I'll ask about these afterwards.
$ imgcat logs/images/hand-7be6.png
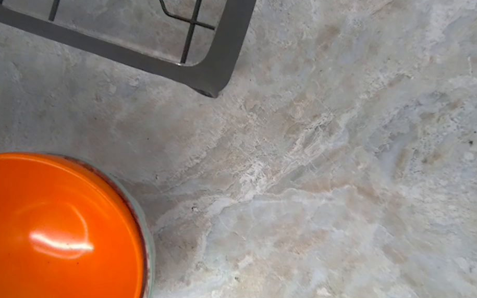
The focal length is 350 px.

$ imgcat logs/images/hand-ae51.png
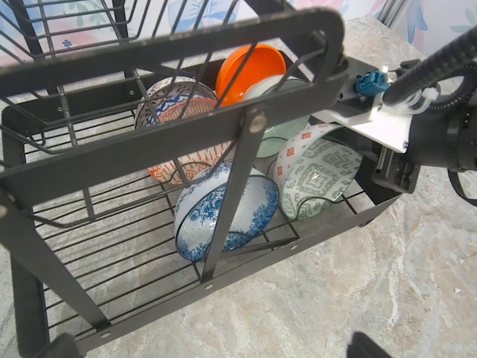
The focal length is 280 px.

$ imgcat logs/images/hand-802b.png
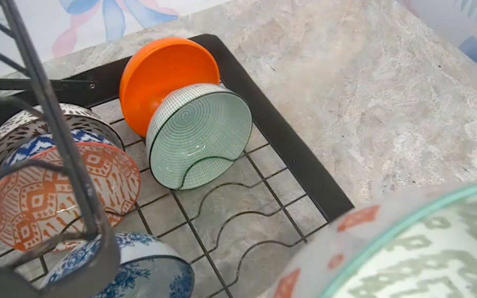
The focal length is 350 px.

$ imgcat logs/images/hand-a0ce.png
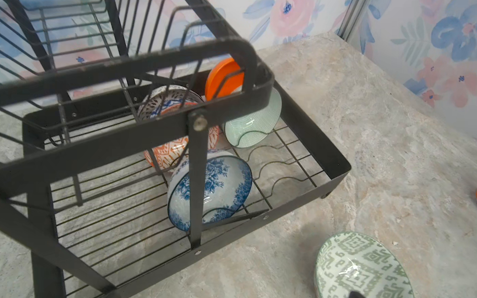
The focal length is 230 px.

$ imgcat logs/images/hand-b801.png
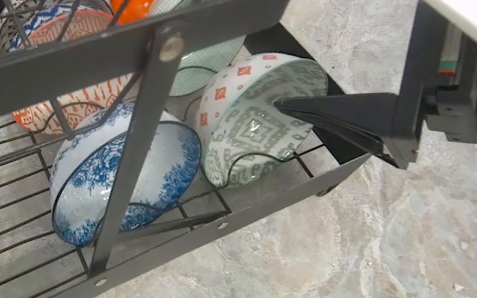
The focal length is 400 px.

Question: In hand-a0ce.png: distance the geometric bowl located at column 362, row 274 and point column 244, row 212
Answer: 18.4 cm

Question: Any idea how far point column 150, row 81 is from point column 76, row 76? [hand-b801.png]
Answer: 2.5 cm

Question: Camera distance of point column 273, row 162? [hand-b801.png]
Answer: 40.2 cm

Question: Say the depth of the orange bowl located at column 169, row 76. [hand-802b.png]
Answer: 37.6 cm

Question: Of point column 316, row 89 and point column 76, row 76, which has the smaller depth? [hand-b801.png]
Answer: Point column 76, row 76

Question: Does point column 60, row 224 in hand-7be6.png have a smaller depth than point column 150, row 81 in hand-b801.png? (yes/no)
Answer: No

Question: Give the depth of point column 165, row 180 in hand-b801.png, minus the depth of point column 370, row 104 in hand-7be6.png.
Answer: 10.3 cm

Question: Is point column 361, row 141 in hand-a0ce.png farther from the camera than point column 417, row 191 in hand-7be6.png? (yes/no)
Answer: Yes

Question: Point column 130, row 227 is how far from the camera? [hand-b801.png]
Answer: 31.9 cm

